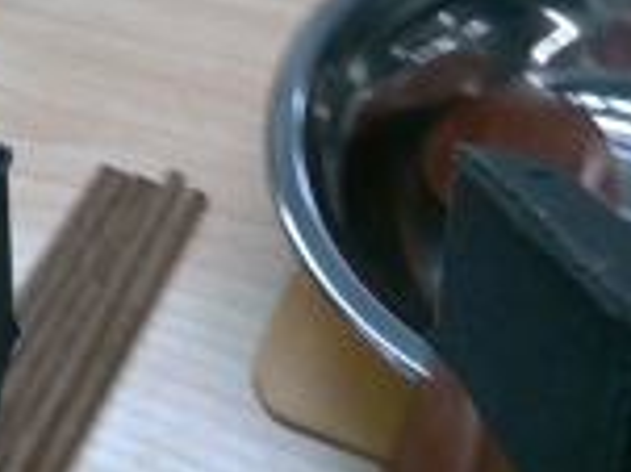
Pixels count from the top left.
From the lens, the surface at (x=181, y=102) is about 0.260 metres away.
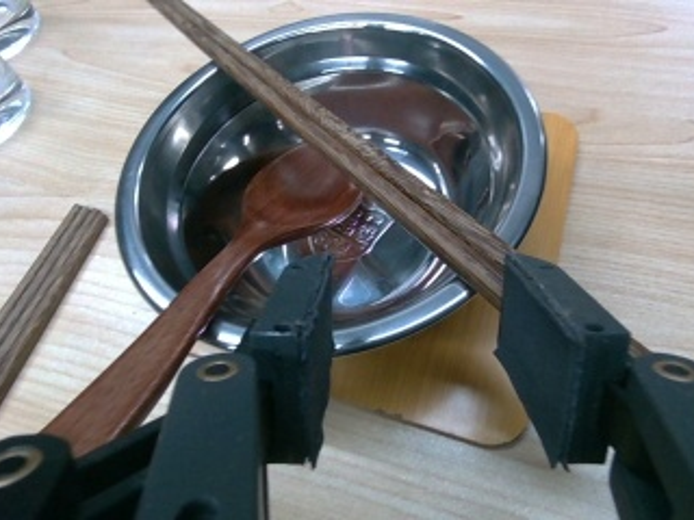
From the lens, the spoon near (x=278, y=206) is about 0.168 metres away.
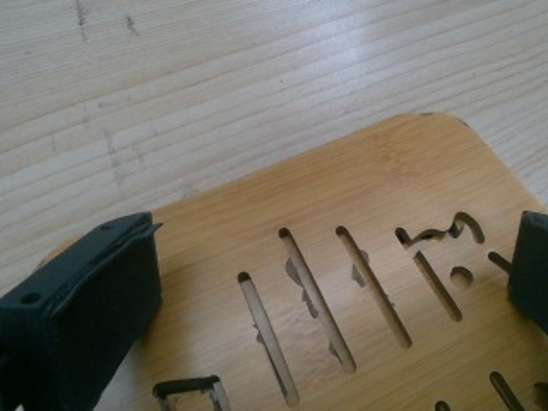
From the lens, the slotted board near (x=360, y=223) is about 0.108 metres away.
